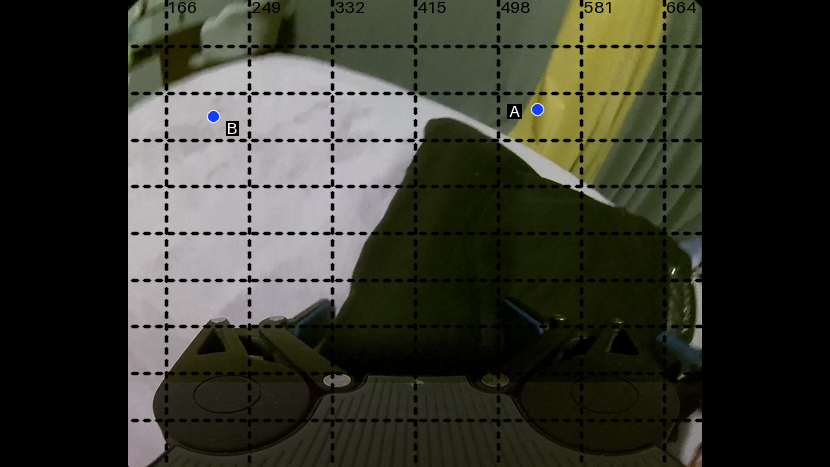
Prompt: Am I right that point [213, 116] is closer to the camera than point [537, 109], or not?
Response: yes

